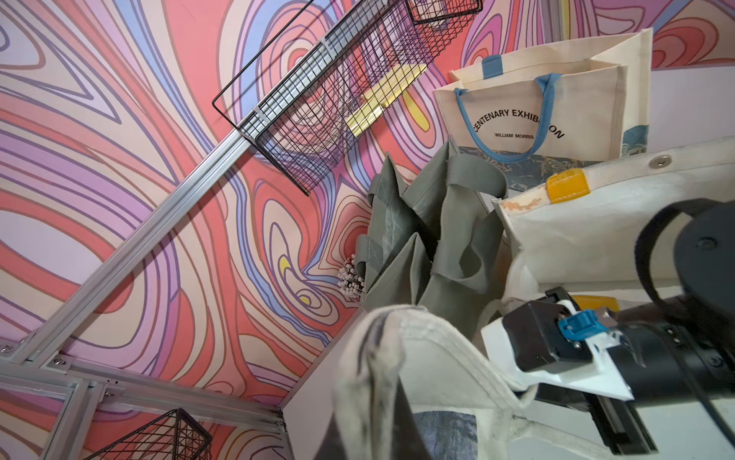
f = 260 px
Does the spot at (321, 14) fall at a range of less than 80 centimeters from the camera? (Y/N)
Y
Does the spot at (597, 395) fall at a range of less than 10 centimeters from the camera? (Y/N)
N
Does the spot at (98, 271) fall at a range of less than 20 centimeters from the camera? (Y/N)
N
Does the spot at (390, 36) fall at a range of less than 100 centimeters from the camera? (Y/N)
Y
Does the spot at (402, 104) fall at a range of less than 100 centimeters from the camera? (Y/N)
Y
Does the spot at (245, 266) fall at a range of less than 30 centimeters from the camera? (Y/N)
N
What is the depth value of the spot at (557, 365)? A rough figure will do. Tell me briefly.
Somewhere near 14 centimeters.
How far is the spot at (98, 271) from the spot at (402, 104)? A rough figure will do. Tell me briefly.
I get 61 centimeters.
